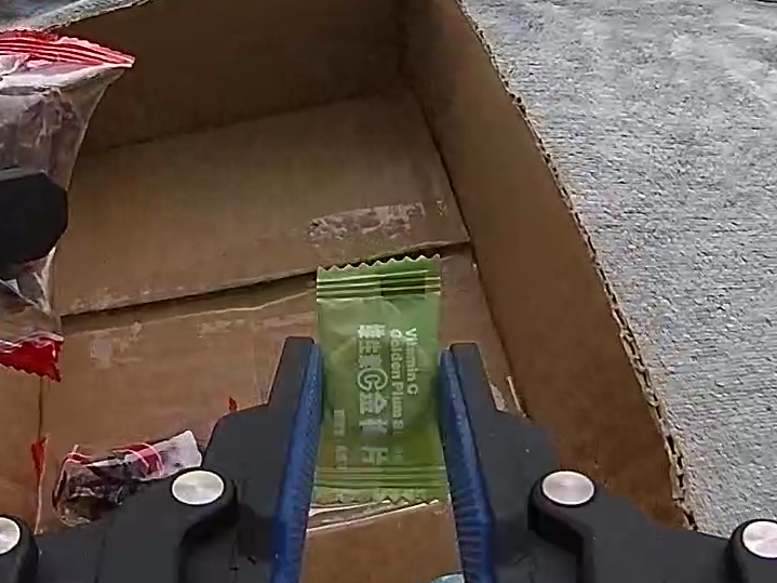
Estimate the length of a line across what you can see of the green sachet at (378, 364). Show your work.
Actual size ≈ 4.6 cm
Opposite edges: (376, 260), (381, 500)
Size in the image = √((381 − 376)² + (500 − 260)²) = 240 px
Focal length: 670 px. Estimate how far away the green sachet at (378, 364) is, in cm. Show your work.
Distance = focal length × actual size ÷ size in the image = 670 × 4.6 ÷ 240 = 12.8 cm
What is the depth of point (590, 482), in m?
0.08
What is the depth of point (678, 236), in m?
0.22
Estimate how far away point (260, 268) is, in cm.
22.0
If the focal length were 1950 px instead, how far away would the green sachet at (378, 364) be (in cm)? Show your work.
Distance = focal length × actual size ÷ size in the image = 1950 × 4.6 ÷ 240 = 37.4 cm
